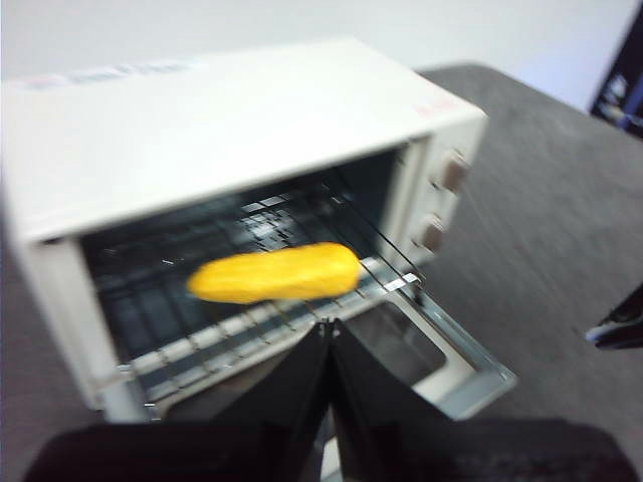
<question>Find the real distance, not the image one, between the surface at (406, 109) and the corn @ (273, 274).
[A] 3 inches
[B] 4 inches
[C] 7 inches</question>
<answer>C</answer>
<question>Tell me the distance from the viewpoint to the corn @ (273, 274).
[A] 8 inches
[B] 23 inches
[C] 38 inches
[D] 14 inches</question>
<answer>D</answer>
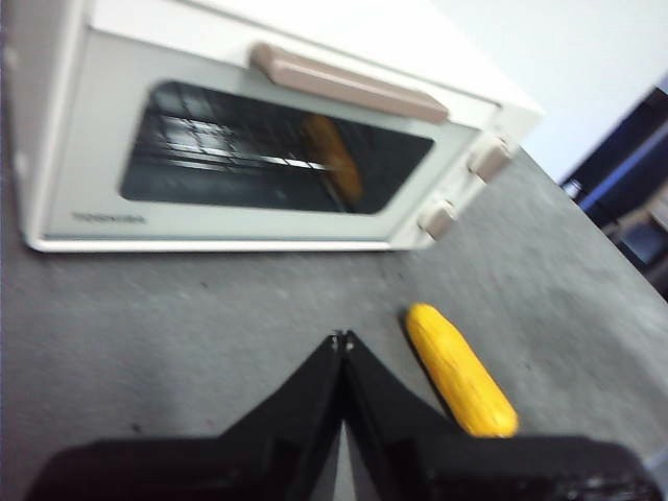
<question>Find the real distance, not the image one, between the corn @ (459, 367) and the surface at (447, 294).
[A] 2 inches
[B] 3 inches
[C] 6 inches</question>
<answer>C</answer>
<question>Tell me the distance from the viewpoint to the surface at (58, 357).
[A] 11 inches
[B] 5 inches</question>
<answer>A</answer>
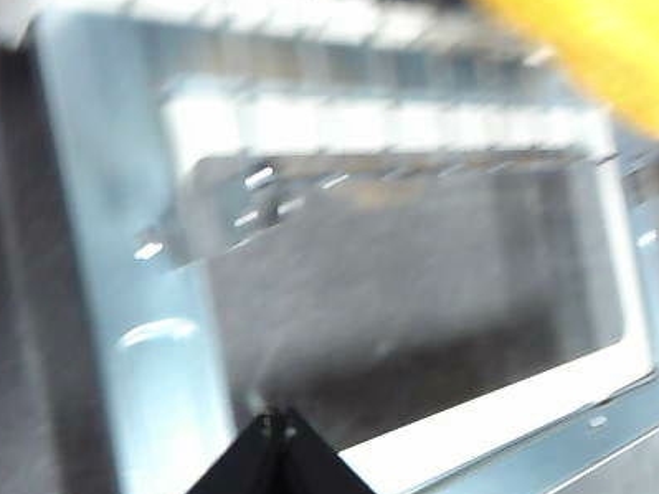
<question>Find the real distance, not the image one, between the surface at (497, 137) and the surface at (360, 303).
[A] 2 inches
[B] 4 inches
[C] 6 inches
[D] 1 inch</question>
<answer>B</answer>
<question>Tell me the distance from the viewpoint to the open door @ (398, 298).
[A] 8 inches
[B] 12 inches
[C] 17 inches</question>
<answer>B</answer>
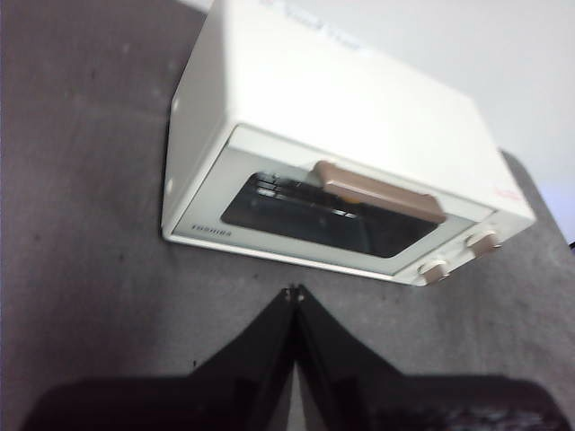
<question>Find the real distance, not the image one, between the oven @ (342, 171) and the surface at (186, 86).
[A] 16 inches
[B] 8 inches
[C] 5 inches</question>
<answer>B</answer>
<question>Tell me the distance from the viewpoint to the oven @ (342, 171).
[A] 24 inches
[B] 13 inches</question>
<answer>B</answer>
